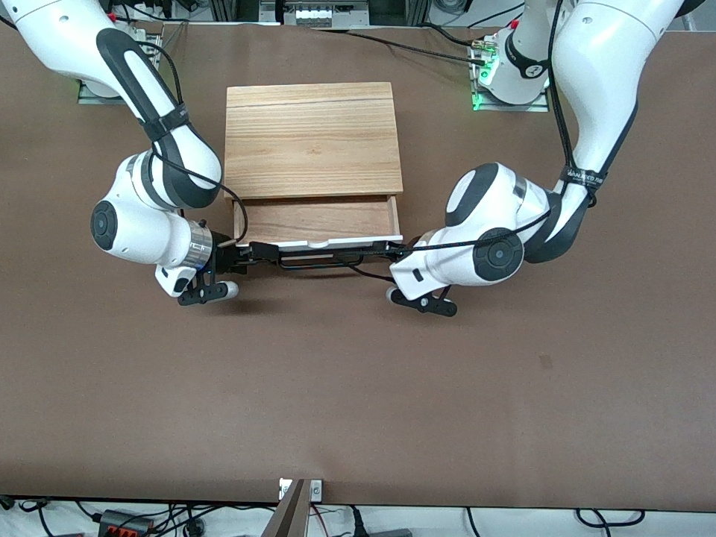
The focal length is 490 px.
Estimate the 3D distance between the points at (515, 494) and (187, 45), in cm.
133.5
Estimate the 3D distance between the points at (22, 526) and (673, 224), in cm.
156.1
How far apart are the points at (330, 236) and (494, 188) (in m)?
0.409
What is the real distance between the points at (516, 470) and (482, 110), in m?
0.865
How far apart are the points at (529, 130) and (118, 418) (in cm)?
118.4
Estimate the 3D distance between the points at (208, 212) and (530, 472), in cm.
89.4
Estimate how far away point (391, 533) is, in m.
0.946
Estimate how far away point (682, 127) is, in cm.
123.4
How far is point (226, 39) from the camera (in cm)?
133.0
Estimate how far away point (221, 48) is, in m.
1.320
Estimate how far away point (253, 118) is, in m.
0.994
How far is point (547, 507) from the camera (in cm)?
96.4
